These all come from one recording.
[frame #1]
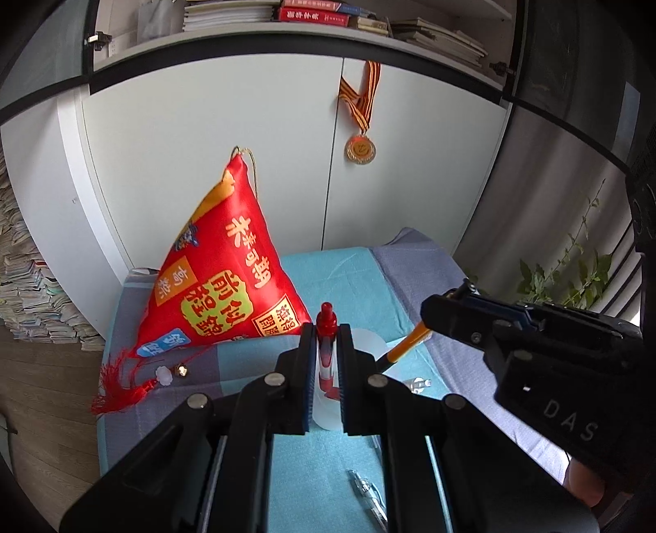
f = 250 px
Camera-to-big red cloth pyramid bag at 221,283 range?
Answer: 201 mm, roughly.
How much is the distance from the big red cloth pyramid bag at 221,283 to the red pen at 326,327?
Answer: Around 129 mm.
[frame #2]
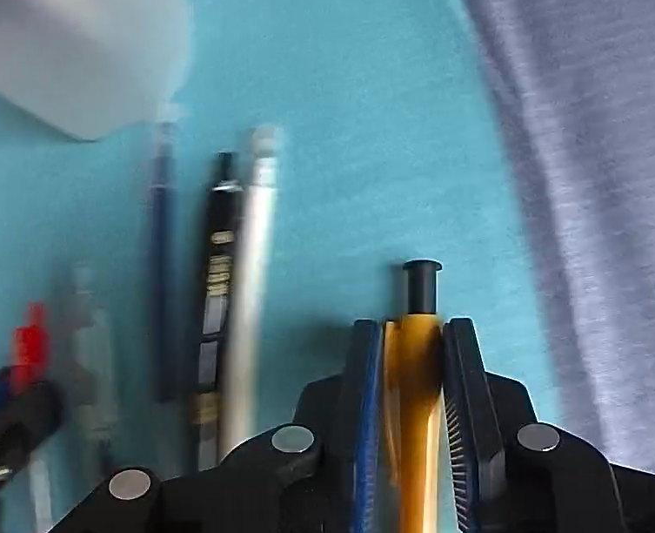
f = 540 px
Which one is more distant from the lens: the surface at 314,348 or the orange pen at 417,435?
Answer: The more distant is the surface at 314,348.
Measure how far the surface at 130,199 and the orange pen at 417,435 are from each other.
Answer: Best guess: 123 mm.
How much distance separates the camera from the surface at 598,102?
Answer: 126 mm from the camera.
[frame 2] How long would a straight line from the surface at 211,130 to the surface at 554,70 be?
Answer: 109 mm or so.
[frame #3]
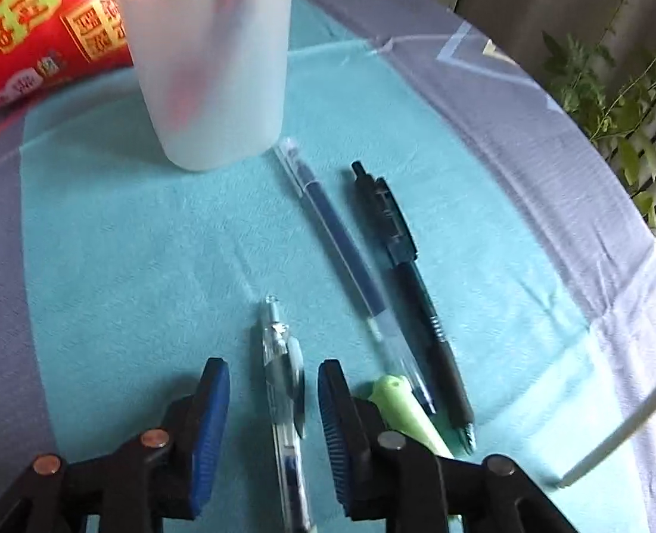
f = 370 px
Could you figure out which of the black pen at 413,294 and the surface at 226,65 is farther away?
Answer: The black pen at 413,294 is more distant.
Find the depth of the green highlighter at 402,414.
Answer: Depth: 121 mm.
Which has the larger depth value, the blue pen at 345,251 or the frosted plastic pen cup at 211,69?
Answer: The blue pen.
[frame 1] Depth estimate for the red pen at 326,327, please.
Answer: The red pen at 326,327 sits about 111 mm away.
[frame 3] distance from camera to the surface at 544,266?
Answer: It's 172 mm away.
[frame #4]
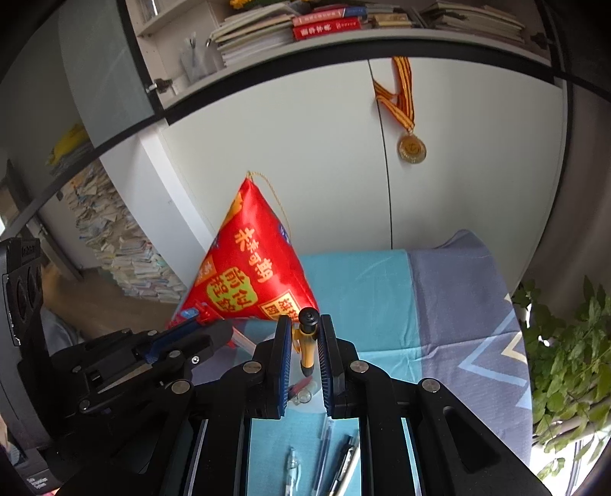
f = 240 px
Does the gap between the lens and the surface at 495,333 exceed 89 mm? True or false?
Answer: true
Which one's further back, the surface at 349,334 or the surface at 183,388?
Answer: The surface at 349,334 is further.
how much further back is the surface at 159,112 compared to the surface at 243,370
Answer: It's 348 mm farther away.
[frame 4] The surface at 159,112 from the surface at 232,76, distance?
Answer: roughly 218 mm
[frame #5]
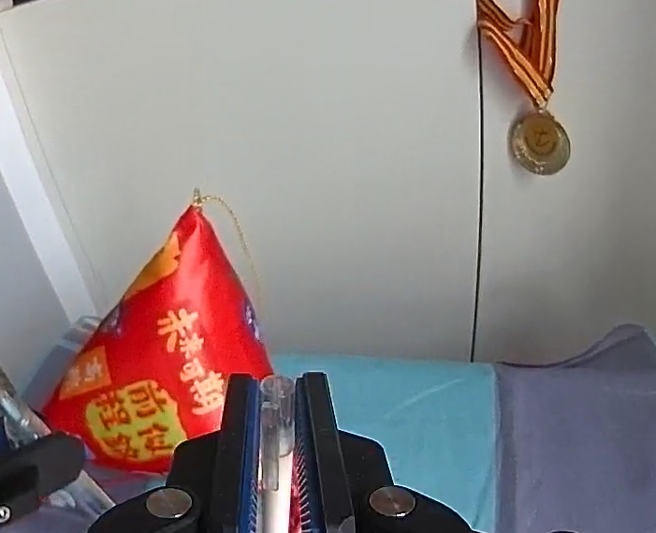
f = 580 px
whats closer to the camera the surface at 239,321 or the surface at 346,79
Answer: That's the surface at 239,321.
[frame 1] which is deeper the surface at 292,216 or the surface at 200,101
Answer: The farther one is the surface at 292,216.
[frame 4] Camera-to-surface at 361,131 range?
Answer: Depth: 417 mm.
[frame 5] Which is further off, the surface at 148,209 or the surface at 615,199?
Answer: the surface at 148,209
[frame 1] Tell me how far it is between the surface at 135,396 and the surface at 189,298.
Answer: About 156 mm, straight-line.
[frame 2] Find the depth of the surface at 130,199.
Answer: The camera is 177 mm from the surface at 130,199.
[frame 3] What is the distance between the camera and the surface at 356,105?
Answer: Somewhere near 202 mm.
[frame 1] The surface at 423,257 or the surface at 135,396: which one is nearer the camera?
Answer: It's the surface at 135,396.
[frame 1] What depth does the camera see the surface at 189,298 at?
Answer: About 191 mm.
